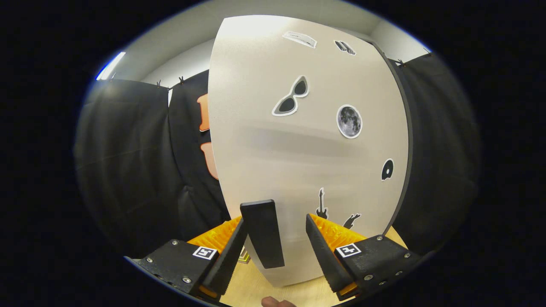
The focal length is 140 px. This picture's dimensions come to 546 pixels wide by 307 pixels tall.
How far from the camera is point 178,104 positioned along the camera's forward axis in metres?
0.719

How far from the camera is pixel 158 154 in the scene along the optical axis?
688mm

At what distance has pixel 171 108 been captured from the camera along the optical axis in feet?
2.409

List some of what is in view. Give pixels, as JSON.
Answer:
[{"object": "moon", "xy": [349, 121]}]

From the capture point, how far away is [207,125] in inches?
27.44

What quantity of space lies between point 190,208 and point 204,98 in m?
0.828

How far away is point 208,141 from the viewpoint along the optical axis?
0.708 metres

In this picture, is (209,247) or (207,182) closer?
(209,247)

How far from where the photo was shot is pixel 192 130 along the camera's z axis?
0.722 meters

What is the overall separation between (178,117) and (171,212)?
74.7 centimetres

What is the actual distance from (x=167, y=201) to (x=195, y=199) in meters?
0.218

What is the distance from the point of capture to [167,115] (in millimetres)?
742

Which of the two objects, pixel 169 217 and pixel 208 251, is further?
pixel 169 217

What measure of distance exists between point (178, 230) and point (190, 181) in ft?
1.483

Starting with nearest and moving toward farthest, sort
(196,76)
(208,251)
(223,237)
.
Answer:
(208,251), (223,237), (196,76)

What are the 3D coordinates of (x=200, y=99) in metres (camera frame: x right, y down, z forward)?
(-0.459, -0.416, 0.681)

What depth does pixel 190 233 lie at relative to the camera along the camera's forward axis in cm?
74.9

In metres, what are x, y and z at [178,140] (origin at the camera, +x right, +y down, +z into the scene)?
(-0.647, -0.145, 0.755)
